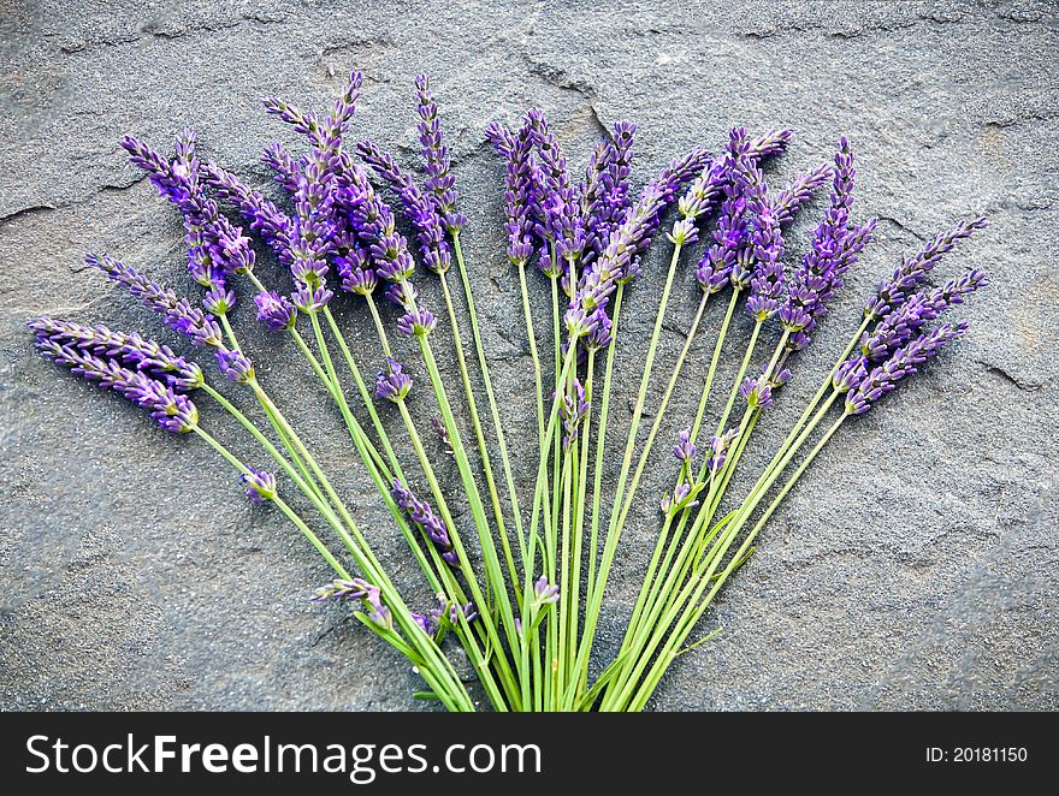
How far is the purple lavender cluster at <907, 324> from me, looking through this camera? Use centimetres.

44.3 centimetres, roughly.

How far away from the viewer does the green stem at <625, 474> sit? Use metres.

It's roughly 0.426 metres from the lens.

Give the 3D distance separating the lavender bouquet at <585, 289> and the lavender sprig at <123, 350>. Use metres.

My estimate is 0.141 metres.

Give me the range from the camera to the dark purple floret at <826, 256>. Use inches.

That's 17.6 inches.

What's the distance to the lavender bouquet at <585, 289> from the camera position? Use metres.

Somewhere near 0.421 metres.

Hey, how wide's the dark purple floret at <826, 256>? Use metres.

Around 0.015 metres, I'd say.

